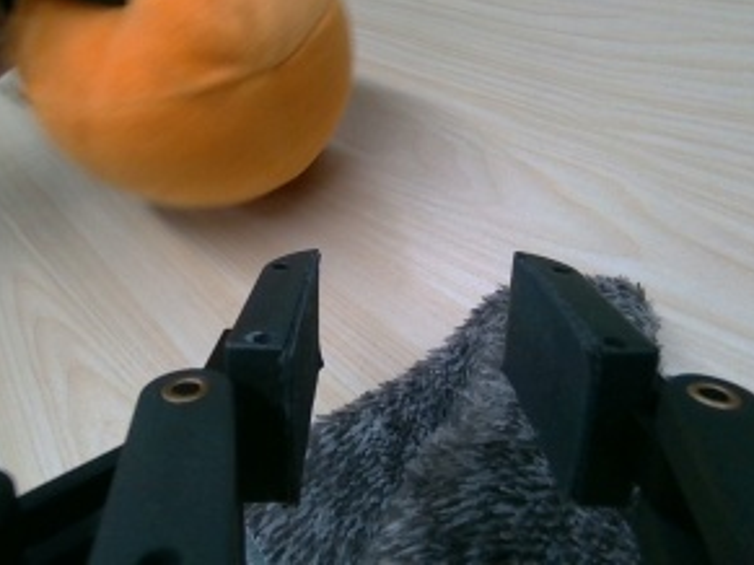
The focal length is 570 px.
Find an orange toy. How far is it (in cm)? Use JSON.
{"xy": [187, 84], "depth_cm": 19.0}
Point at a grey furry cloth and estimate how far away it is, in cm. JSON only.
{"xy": [426, 480], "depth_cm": 12.1}
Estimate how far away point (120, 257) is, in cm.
26.8
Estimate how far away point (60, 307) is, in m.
0.256
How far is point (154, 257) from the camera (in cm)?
26.2
